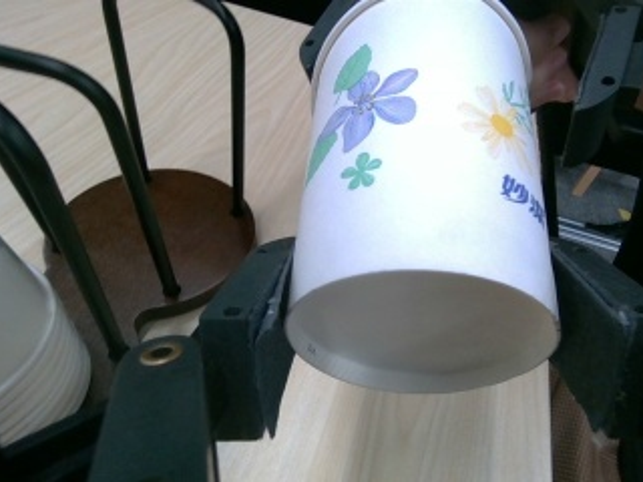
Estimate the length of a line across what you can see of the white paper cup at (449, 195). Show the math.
Real span ≈ 4.4 cm
Opposite edges: (304, 195), (541, 195)
Span in pixels = 541 − 304 = 237 px
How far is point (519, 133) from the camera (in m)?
0.083
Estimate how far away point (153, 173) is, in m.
0.273
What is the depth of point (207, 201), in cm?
26.5
